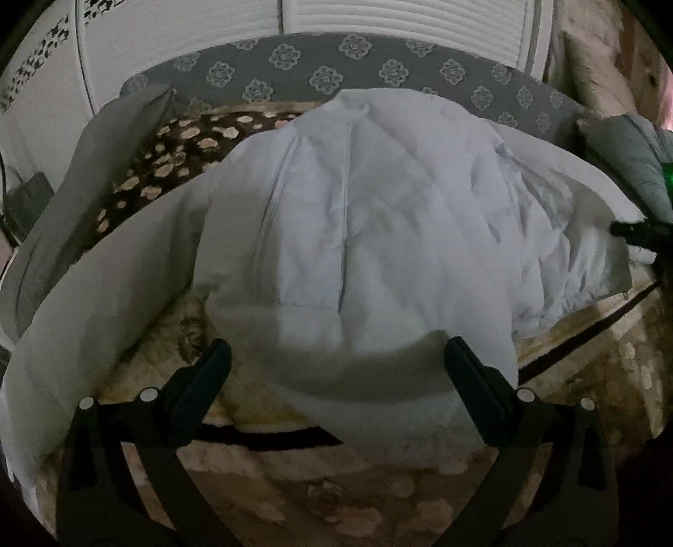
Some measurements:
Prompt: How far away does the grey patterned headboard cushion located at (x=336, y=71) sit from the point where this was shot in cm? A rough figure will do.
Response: around 53 cm

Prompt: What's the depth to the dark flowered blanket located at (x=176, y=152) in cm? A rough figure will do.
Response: around 42 cm

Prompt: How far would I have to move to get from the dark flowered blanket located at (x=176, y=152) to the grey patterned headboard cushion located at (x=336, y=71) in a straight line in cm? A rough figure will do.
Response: around 44 cm

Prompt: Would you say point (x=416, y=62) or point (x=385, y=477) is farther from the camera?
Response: point (x=416, y=62)

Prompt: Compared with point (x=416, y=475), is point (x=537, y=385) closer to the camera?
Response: no

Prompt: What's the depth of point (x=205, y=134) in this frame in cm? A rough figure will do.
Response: around 46 cm

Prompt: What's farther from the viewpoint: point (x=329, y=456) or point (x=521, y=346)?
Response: point (x=521, y=346)

